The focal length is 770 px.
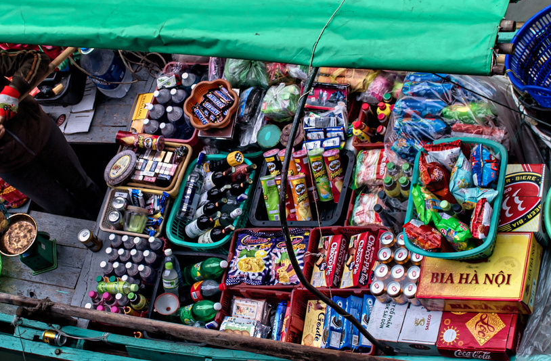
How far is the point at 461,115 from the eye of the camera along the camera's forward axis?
5256mm

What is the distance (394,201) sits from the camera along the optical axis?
209 inches

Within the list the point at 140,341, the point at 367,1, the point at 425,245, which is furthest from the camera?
the point at 140,341

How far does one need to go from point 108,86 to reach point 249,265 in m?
2.46

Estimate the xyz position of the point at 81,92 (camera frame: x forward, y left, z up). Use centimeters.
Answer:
(723, 180, 82)

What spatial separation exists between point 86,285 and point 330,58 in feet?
10.5

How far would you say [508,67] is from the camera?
4941 mm

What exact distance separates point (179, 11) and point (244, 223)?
6.01 feet

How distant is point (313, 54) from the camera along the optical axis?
4080mm

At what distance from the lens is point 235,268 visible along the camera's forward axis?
5.60 meters

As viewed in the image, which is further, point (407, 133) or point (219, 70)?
point (219, 70)

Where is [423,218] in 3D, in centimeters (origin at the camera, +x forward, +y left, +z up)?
(489, -94, -24)

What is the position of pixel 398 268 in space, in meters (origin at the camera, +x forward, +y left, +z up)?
(5.08, -0.81, -0.58)

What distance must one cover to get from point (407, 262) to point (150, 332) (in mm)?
2048

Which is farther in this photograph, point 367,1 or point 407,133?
point 407,133

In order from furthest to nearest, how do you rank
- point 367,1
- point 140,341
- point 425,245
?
point 140,341
point 425,245
point 367,1

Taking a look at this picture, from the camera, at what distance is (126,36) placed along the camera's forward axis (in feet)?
15.3

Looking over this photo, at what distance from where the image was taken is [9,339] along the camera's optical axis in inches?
245

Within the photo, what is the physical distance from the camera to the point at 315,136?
19.0ft

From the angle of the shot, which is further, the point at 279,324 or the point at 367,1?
the point at 279,324

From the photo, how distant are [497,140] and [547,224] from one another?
28.8 inches

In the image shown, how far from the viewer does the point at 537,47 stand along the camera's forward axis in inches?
199

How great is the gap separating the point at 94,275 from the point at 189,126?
4.80ft
